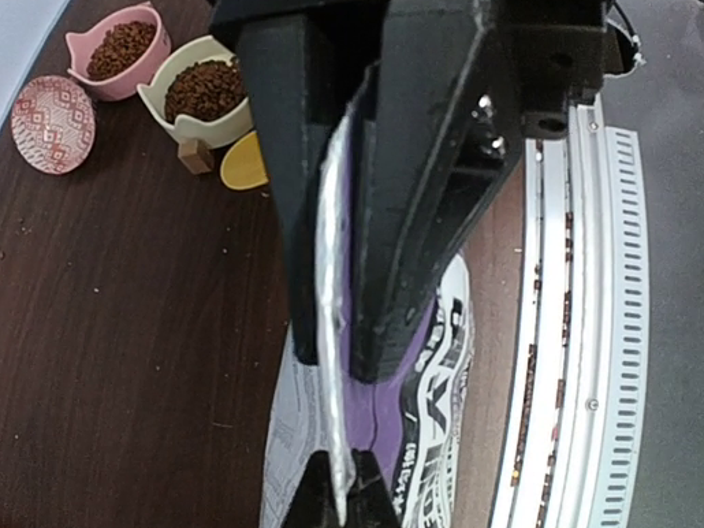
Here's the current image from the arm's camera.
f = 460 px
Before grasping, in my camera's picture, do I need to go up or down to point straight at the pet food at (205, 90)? up
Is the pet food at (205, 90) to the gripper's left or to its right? left
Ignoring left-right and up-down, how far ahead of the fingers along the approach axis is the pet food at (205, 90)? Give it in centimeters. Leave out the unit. 39.7
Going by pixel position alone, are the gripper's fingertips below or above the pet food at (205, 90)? below
